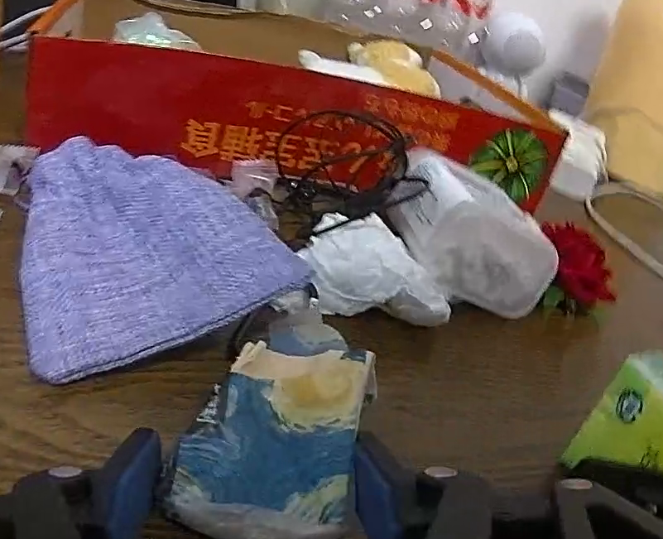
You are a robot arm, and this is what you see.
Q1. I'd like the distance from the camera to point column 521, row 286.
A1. 11.0 inches

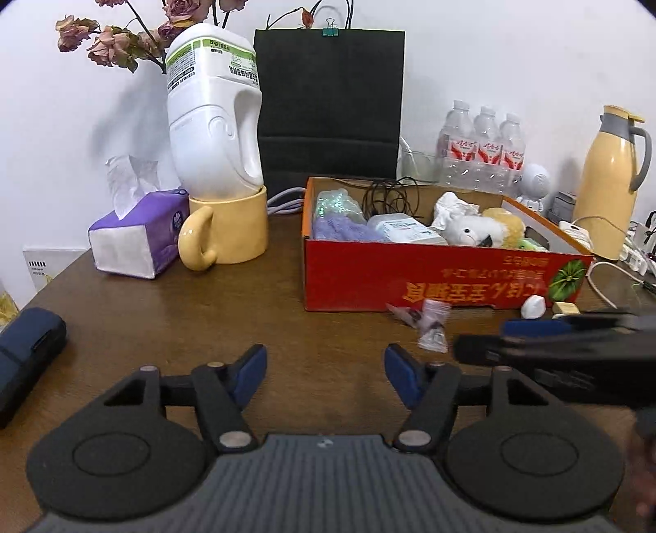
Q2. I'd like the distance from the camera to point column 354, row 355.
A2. 9.0 inches

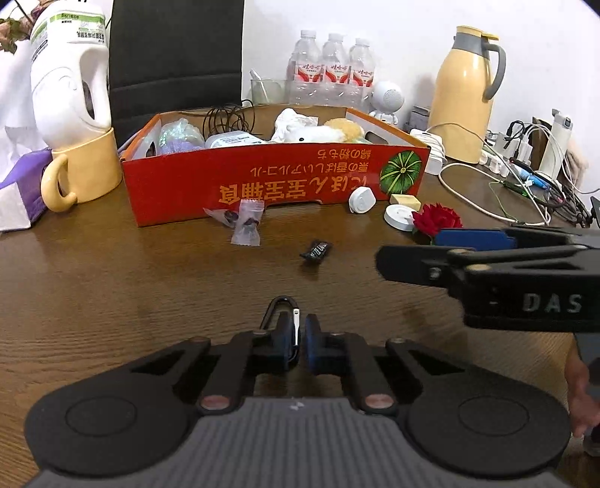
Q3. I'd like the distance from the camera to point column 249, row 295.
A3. 7.5 inches

